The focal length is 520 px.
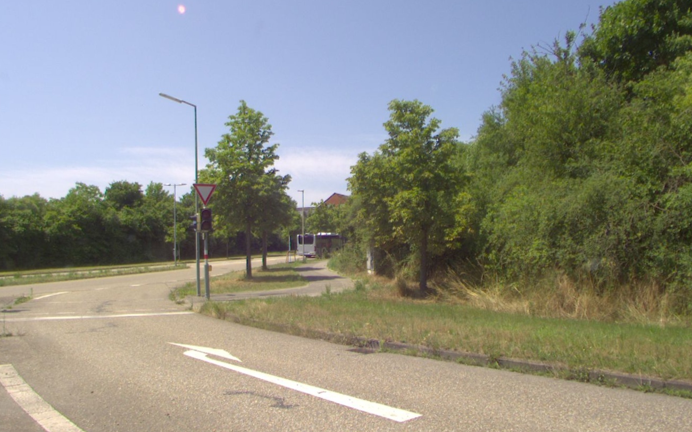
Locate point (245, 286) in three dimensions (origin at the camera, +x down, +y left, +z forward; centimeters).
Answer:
(313, 466, 2364)

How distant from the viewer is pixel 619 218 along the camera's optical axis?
13.2 metres

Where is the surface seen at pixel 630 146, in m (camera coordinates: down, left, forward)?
(-1.75, -7.58, 14.88)

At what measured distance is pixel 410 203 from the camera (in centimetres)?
1697

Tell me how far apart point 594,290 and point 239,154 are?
18507 mm

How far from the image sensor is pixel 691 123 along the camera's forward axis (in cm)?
1324

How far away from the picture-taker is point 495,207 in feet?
61.1

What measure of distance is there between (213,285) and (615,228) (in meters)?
17.8

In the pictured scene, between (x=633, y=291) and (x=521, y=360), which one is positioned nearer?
(x=521, y=360)

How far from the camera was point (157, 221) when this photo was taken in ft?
240

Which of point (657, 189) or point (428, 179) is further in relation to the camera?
point (428, 179)

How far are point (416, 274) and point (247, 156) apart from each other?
1323 centimetres

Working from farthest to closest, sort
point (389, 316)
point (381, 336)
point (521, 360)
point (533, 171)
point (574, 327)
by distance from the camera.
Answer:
point (533, 171) > point (389, 316) > point (574, 327) > point (381, 336) > point (521, 360)

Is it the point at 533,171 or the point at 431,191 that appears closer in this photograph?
the point at 431,191

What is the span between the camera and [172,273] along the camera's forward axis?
37.1m

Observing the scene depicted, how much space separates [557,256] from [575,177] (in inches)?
159

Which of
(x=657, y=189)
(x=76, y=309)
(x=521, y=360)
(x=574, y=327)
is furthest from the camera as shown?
(x=76, y=309)

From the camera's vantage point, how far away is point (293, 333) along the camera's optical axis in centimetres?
1031

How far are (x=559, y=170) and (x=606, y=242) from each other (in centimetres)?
447

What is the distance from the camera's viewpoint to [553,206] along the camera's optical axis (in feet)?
48.4

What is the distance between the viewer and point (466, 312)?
543 inches

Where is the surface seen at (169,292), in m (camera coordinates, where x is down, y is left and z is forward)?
(3.30, 7.97, 22.83)

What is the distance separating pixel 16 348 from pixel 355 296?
11.1 m
